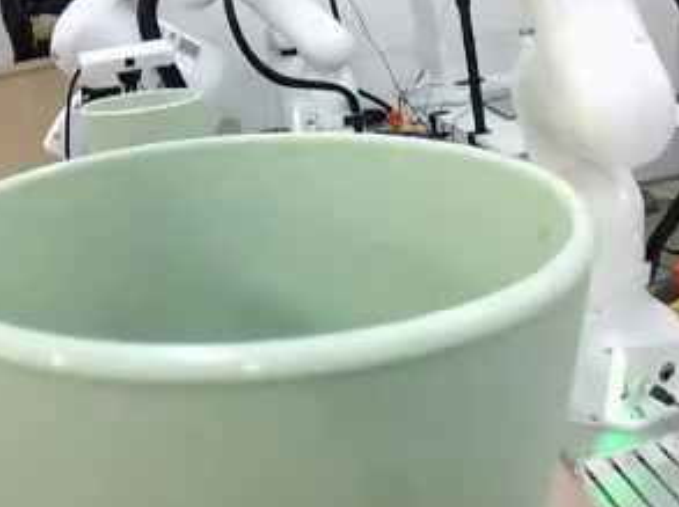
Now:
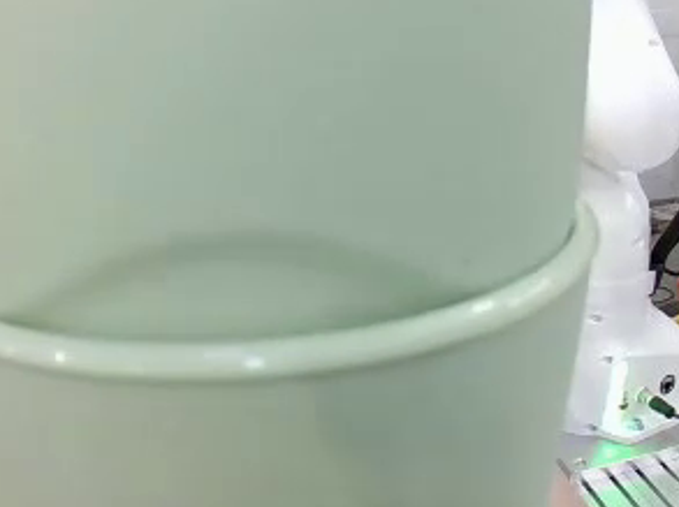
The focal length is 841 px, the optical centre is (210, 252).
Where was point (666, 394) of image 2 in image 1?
[666, 382]
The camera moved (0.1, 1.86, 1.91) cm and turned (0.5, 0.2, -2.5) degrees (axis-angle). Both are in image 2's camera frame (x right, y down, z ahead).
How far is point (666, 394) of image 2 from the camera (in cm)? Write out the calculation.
In image 1: (666, 382)
Lens distortion: too large to triangulate
Depth by eye: about 78.6 cm
